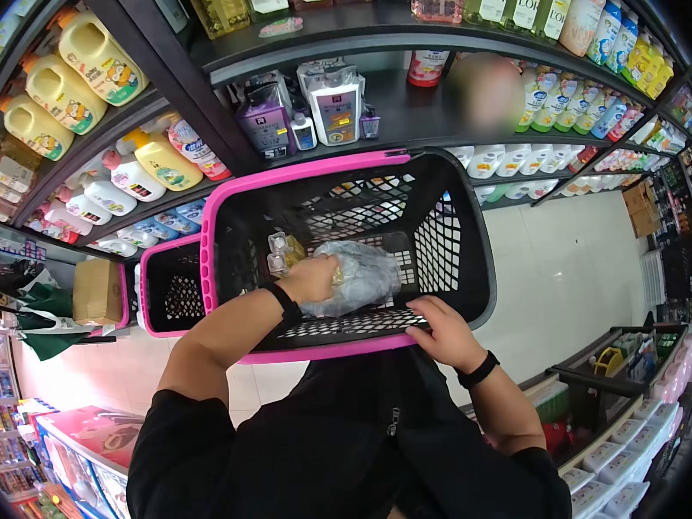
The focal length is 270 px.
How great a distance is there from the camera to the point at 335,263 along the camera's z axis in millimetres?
547

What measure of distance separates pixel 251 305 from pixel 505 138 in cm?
74.8

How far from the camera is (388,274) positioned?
0.885m

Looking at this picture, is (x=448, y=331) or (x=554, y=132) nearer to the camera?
(x=448, y=331)

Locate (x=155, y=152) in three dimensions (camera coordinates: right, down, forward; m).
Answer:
(-0.413, -0.233, 0.436)

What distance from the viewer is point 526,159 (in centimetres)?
80.5

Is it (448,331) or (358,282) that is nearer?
(448,331)

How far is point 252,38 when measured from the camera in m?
0.311

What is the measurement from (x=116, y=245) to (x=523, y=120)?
1478 millimetres

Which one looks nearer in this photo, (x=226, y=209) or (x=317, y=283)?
(x=317, y=283)

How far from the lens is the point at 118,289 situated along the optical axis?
0.869 m

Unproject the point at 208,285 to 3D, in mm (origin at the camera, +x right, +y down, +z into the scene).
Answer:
(-269, 53, 472)

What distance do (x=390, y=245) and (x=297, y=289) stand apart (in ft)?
1.752

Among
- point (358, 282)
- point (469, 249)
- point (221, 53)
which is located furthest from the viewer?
point (358, 282)

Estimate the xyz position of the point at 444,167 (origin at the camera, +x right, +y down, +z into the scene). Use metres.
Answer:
(0.207, -0.190, 0.508)

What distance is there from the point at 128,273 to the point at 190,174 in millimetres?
794

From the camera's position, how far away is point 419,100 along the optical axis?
69.0 centimetres

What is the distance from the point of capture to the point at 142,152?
42.2 centimetres

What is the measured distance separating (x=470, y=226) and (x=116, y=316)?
1339 millimetres

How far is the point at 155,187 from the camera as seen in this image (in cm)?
54.2

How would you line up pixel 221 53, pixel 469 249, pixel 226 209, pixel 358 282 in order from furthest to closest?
1. pixel 358 282
2. pixel 226 209
3. pixel 469 249
4. pixel 221 53

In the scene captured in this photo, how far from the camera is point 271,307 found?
41.5cm

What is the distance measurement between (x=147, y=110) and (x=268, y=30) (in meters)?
0.246
